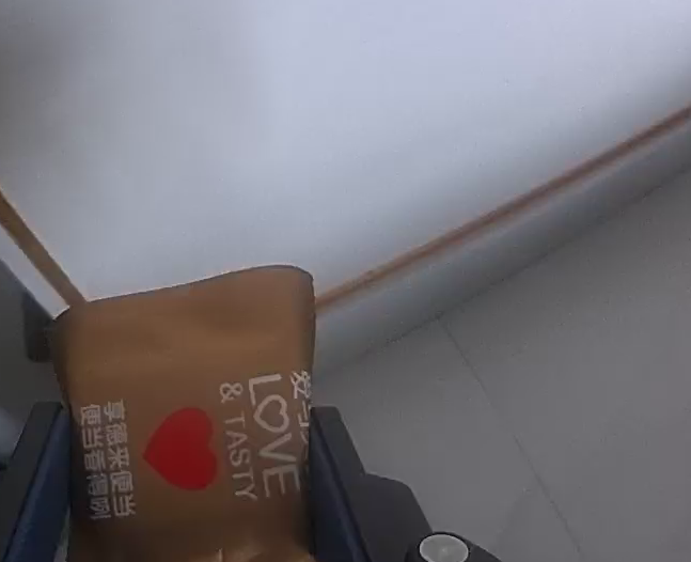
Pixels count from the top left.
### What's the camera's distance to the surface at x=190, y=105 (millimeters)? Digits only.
351

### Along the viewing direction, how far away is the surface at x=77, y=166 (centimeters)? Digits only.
34.3

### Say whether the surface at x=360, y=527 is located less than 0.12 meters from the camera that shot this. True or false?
true

